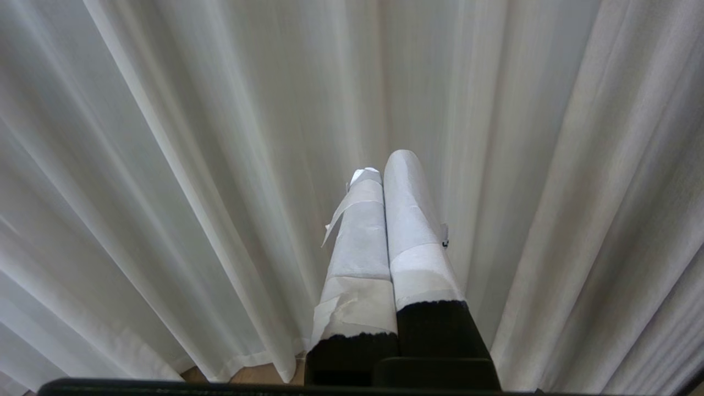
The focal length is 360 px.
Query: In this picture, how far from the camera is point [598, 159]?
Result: 471 millimetres
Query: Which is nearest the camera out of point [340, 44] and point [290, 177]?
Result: Point [340, 44]
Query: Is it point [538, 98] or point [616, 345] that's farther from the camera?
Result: Point [616, 345]
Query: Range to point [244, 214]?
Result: 738 millimetres
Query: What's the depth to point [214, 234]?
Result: 712 millimetres
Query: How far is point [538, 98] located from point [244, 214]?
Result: 578 millimetres
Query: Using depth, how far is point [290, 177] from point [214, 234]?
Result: 217 millimetres
